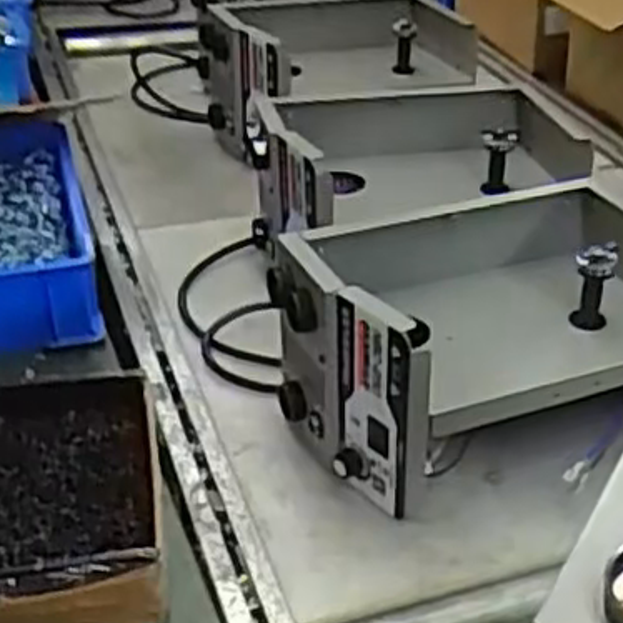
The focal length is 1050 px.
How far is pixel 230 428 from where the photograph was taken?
0.83 metres

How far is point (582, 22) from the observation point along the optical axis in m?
1.30

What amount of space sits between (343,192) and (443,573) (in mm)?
451

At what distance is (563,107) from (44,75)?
2.436ft

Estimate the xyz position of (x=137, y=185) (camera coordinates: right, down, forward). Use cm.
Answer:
(-19.5, -14.1, 124.4)

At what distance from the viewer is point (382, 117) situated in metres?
1.04

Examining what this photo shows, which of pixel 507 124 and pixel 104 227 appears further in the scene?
pixel 104 227

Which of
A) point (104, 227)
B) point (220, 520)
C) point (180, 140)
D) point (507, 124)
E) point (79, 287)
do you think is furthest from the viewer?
point (180, 140)

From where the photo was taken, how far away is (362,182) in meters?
1.02

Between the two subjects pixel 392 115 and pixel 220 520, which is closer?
pixel 220 520

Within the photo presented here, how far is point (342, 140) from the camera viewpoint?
1059mm

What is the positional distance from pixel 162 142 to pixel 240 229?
0.31 meters

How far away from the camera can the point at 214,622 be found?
650 mm

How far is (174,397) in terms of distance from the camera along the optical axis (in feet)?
2.86

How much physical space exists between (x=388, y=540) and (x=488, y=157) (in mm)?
448

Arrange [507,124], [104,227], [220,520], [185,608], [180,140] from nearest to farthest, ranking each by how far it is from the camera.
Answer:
[185,608], [220,520], [507,124], [104,227], [180,140]

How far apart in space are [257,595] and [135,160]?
0.72 metres

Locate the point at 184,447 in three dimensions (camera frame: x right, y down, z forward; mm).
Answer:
(-96, 104, 810)

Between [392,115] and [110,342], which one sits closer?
[110,342]

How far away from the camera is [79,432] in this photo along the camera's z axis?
29.88 inches

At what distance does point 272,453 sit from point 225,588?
0.464 ft

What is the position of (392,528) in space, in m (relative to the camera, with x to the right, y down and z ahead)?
(0.056, 0.151, 0.719)

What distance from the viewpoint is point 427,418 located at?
0.68 metres
